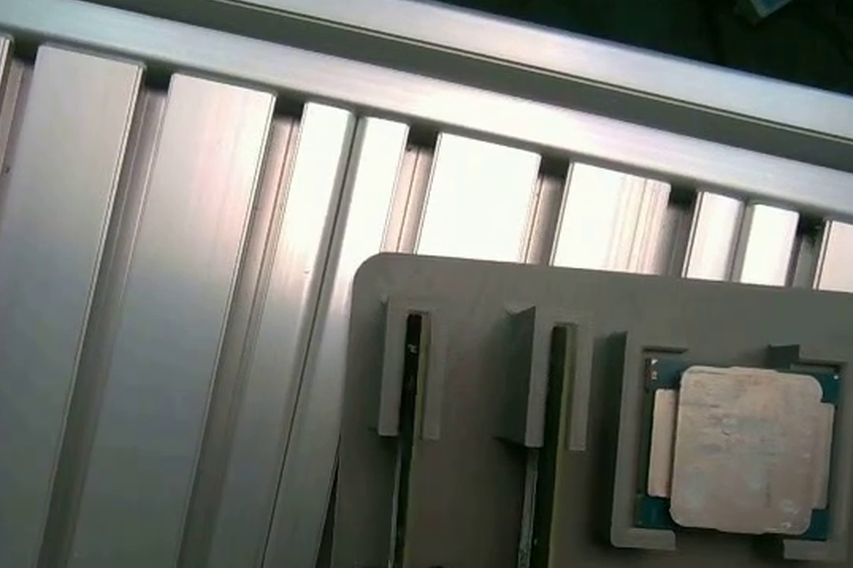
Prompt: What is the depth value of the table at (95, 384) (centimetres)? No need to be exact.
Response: 18 centimetres

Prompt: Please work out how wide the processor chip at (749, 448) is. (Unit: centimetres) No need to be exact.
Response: 4 centimetres

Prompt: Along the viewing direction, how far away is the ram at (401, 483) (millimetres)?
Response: 159 millimetres

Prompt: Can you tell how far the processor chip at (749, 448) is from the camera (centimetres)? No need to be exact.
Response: 16 centimetres

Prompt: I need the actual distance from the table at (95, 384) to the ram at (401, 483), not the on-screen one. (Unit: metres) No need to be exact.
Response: 0.10 metres

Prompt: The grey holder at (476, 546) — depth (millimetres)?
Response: 174 millimetres

